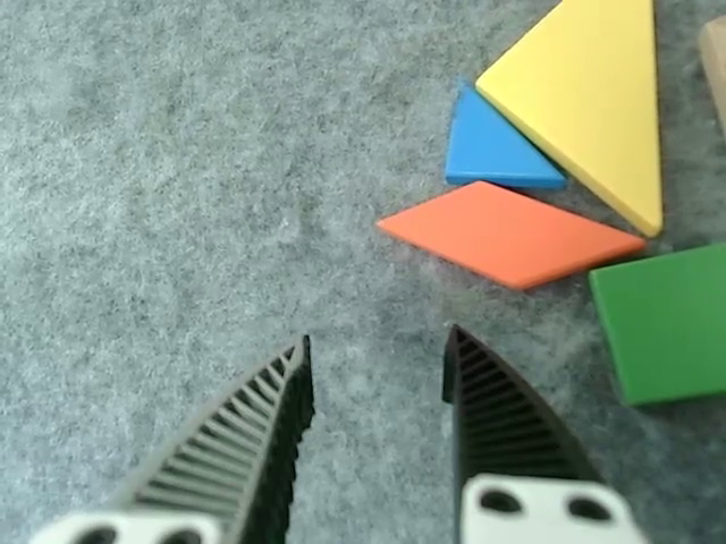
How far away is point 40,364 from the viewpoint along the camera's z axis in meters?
0.194

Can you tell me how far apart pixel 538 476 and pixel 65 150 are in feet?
0.693

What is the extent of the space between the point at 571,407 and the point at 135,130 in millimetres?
179

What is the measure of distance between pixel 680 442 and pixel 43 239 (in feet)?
0.732

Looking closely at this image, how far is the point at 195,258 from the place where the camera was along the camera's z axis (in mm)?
181

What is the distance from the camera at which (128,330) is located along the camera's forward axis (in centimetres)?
18.4

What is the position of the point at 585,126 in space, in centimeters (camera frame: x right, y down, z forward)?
(6.1, -3.7, 13.5)

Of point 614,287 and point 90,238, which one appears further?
point 90,238

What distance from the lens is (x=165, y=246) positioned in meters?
0.186

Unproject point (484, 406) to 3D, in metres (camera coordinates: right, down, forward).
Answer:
(0.024, 0.025, 0.095)

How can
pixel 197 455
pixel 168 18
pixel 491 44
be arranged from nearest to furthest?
pixel 197 455 → pixel 491 44 → pixel 168 18

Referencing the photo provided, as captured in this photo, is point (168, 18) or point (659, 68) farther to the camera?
point (168, 18)

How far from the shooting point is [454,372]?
108 millimetres

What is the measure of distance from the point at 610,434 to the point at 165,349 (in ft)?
0.455

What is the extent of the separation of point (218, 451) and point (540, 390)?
88 millimetres

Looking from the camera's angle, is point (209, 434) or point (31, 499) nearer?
point (209, 434)

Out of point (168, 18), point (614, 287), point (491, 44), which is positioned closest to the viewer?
point (614, 287)

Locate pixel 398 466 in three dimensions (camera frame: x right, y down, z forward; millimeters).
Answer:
(13, 56, 146)

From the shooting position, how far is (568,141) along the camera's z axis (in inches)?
5.32

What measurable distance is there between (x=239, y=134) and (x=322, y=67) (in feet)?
0.123

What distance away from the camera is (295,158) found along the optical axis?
0.175 meters

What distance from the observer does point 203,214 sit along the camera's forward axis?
183 mm

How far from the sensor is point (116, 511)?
0.238 ft
